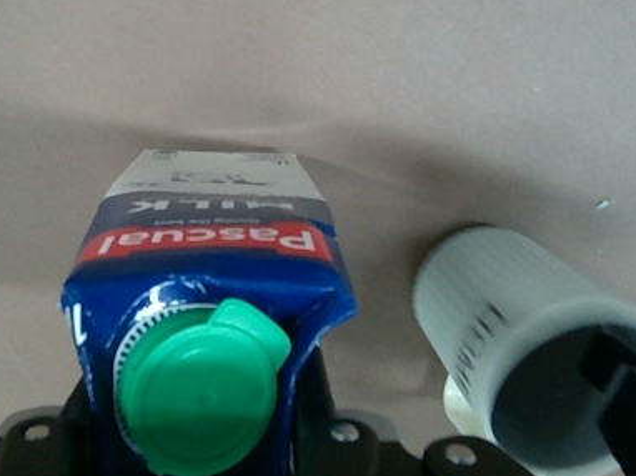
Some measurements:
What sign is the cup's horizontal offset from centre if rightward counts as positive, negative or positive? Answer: positive
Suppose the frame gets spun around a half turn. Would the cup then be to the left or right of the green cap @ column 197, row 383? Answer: left
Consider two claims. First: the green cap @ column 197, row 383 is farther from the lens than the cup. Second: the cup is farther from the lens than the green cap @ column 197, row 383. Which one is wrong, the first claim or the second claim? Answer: the first claim
